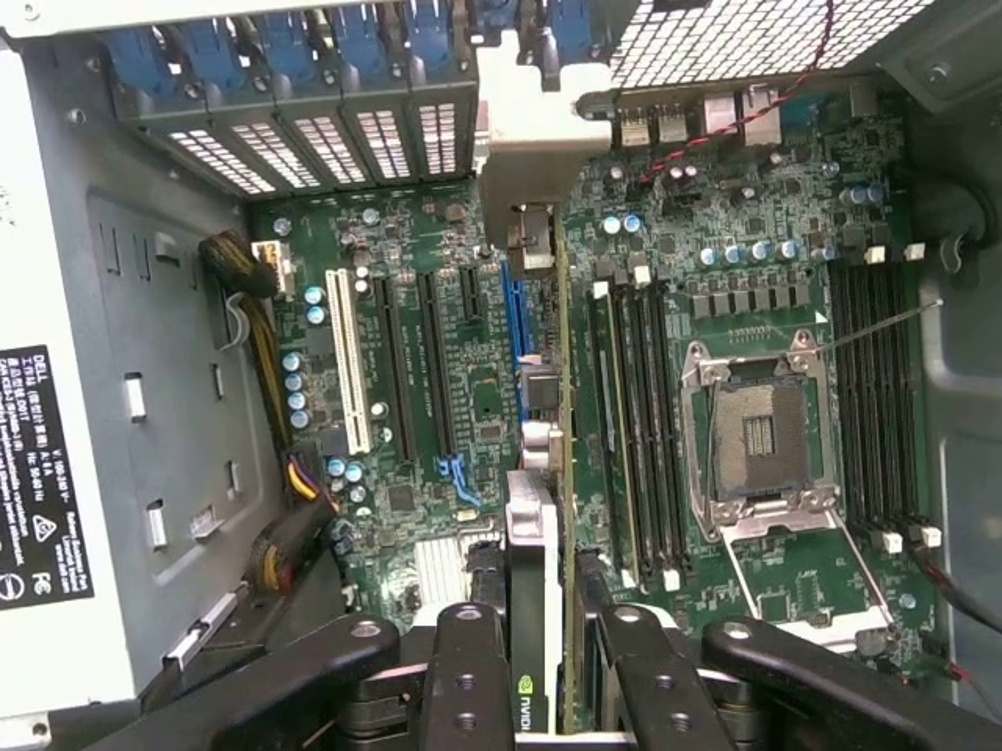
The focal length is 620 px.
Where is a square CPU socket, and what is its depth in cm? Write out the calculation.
Location: (760, 426)
Edge pixels: (757, 380), (764, 493)
Span in pixels = √((764 − 757)² + (493 − 380)²) = 113 px
Real span ≈ 5.7 cm
Depth = focal length × real span ÷ span in pixels = 620 × 5.7 ÷ 113 = 31.3 cm
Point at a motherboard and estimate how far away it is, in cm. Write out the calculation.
Location: (717, 274)
Edge pixels: (323, 465), (919, 380)
Span in pixels = √((919 − 323)² + (465 − 380)²) = 602 px
Real span ≈ 30.5 cm
Depth = focal length × real span ÷ span in pixels = 620 × 30.5 ÷ 602 = 31.4 cm
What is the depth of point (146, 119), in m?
0.183
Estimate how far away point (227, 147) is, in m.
0.215
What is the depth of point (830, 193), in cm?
30.7
